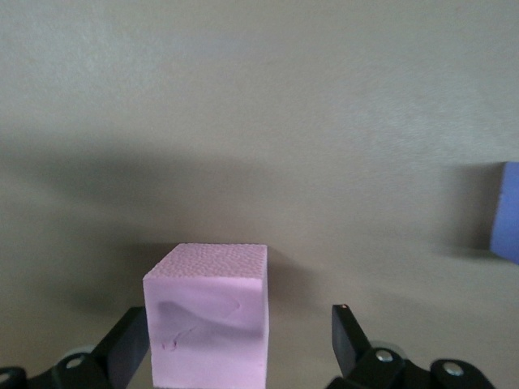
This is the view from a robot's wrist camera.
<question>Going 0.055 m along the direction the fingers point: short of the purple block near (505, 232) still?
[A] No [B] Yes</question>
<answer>A</answer>
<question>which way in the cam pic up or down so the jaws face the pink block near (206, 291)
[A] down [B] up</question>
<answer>B</answer>
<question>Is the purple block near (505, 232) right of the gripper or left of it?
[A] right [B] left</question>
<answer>A</answer>
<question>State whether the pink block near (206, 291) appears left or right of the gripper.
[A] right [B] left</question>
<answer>B</answer>
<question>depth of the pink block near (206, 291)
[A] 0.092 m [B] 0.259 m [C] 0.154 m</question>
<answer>C</answer>
